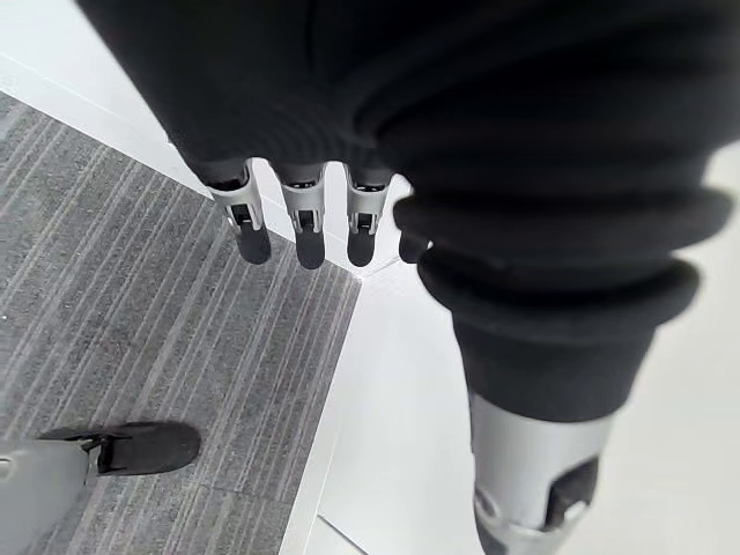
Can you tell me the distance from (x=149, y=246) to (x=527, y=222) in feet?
1.981

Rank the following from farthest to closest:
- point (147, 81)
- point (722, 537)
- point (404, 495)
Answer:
point (404, 495)
point (722, 537)
point (147, 81)

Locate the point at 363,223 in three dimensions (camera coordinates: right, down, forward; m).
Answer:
(-0.008, -0.030, 0.170)

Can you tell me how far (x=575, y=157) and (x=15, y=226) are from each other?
645 millimetres

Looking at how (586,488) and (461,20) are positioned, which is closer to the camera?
(461,20)

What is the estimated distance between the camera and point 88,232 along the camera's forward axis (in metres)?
0.489

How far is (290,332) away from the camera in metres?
0.617

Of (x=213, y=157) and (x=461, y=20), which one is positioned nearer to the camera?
(x=461, y=20)

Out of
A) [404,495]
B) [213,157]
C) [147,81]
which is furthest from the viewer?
[404,495]

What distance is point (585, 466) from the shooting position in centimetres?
6.0

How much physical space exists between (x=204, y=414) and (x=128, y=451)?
0.337ft

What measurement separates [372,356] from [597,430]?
53.3cm

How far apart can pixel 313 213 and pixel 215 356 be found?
1.490ft

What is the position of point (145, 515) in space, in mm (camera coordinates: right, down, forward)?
(-320, 312, 474)

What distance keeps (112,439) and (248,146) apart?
513mm

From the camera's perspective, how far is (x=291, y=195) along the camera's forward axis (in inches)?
6.46

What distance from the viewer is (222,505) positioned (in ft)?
1.709

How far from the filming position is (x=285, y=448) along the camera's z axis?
22.80 inches

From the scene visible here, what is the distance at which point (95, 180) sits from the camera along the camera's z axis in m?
0.504

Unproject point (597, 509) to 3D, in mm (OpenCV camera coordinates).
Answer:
(139, 143, 224)

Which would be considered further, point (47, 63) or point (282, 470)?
point (282, 470)

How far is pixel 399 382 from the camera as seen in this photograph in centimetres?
49.5

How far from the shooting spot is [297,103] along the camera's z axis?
6.2 cm
